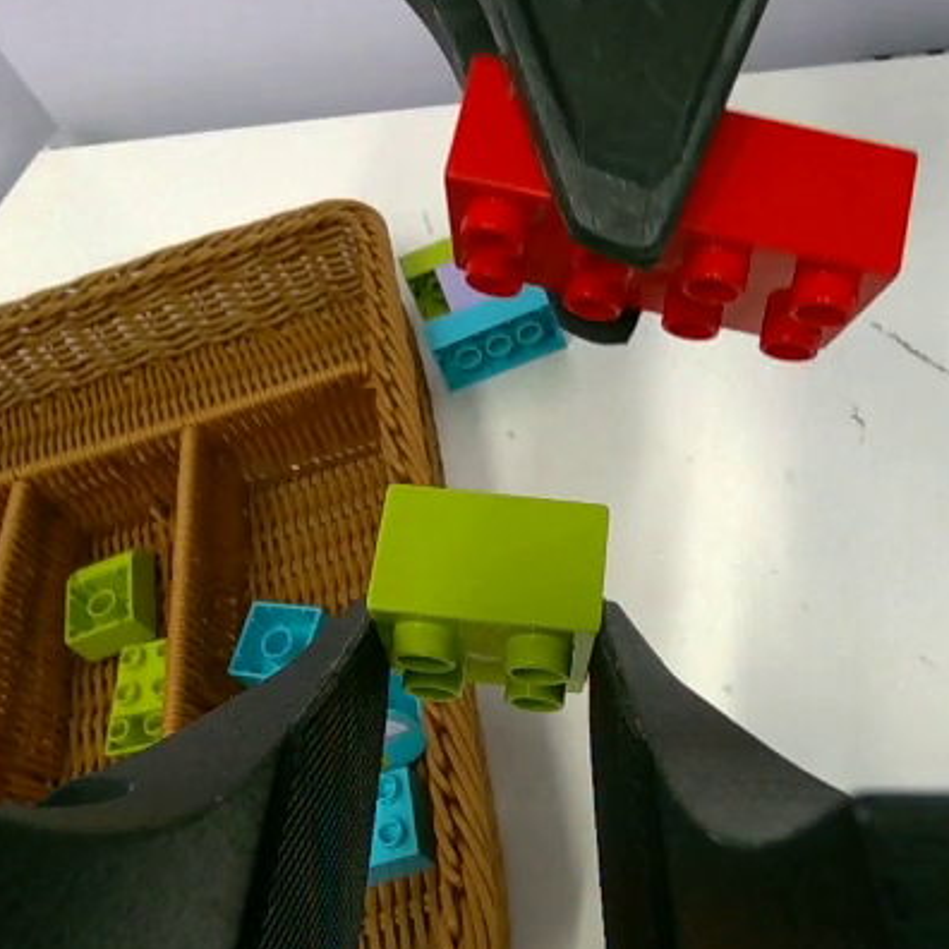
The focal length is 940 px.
(1) Is the green brick near (485, 581) narrow enough to fit between fingers with a 1.3 cm opening?
Solution: no
(2) To land on the red lego near (787, 240), should the green brick near (485, 581) move up or down on screen?
Solution: up
(3) If the red lego near (787, 240) stays put, which way does the green brick near (485, 581) go to reach it, right or left?
Solution: right
(4) Against the green brick near (485, 581), is the wicker tray near (180, 370) down or up in the picture?
Solution: up
(5) Taking the green brick near (485, 581) as the fixed target, in which direction, right or left, must the wicker tray near (180, 370) travel within the frame?
Solution: right
(6) The wicker tray near (180, 370) is the target. Does the green brick near (485, 581) need to go farther from the camera or closer to it to reach it? Answer with one word.
Solution: farther
(7) versus the red lego near (787, 240), is the wicker tray near (180, 370) farther or closer in camera depth?
Solution: farther
